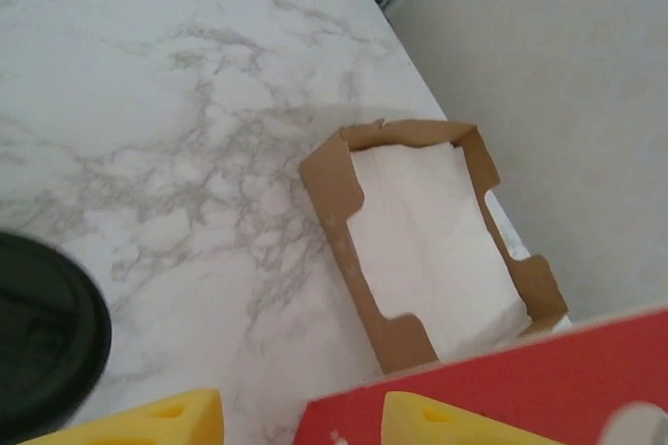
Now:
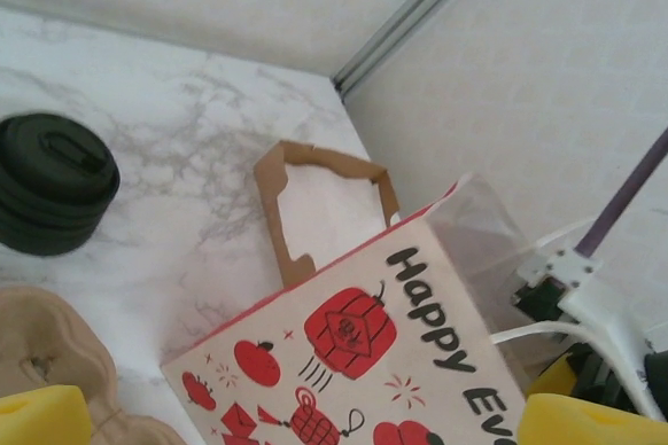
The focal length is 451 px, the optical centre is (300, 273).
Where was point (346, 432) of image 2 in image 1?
out of view
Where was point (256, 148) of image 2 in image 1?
[295, 134]
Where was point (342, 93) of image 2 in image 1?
[383, 5]
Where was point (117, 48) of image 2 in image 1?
[55, 15]
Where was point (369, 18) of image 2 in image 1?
out of view
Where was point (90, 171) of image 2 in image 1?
[53, 351]
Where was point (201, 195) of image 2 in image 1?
[236, 242]
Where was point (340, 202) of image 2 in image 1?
[422, 191]
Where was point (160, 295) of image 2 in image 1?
hidden
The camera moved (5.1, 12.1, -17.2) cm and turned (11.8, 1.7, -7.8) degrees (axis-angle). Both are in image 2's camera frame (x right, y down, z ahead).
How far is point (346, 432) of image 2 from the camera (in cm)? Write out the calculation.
Same point in image 1: out of view, so can't triangulate
Estimated depth ≈ 28.4 cm
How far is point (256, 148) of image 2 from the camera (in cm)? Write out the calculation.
Same point in image 1: (295, 134)
Lens distortion: small
Corrected for the turn = (295, 134) rotated by (-11.8, -1.7, 7.8) degrees = (294, 230)
Shift in y = 230 - 148 = 82 px
Pixels from centre = 230 - 273 = -43 px
Depth = (focal length · move down - pixels from centre · move ahead) / shift = (451 · 12.1 - (-43) · (-17.2)) / 82 = (5457.1 - 739.6) / 82 = 4717.5 / 82 = 57.5 cm
